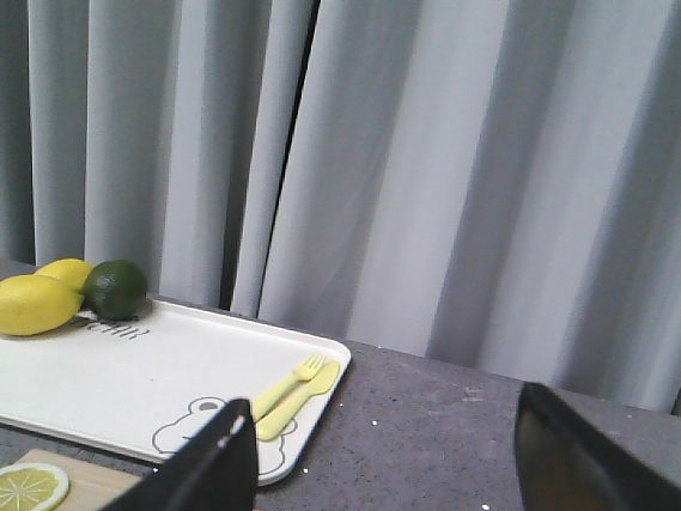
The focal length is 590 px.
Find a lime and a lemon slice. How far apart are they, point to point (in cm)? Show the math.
Lime: at (115, 284), depth ≈ 65.4 cm
Lemon slice: at (32, 487), depth ≈ 40.7 cm
Offset in the image plane ≈ 14.5 cm
Depth offset = 65.4 − 40.7 = 24.7 cm
Total distance = √(offset in the image plane² + depth offset²) = √(14.5² + 24.7²) = 28.6 cm
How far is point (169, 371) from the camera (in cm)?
60.0
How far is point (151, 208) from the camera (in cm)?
78.1
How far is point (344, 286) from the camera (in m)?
0.766
